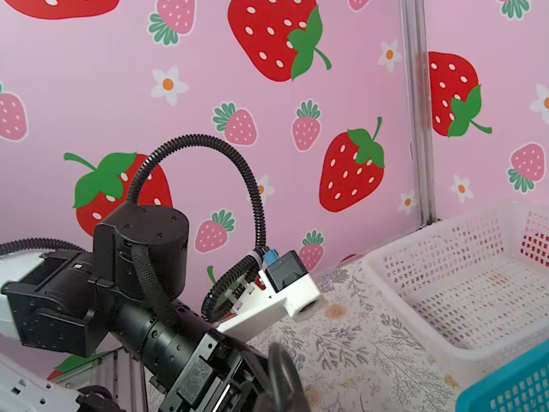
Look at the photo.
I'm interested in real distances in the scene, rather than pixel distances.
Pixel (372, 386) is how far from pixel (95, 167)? 22 inches.
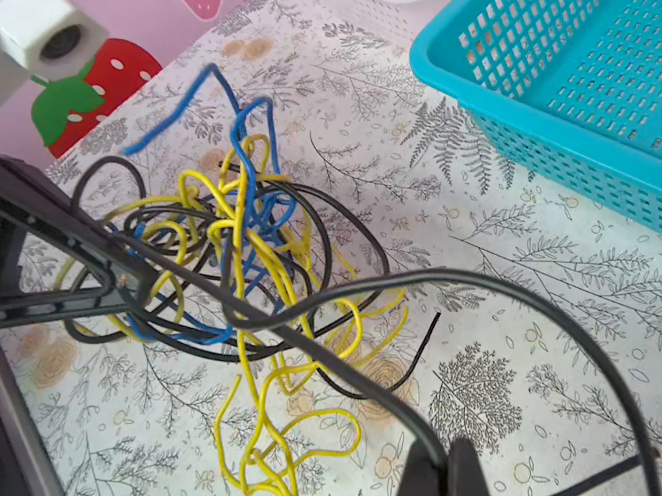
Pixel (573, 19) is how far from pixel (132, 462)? 18 inches.
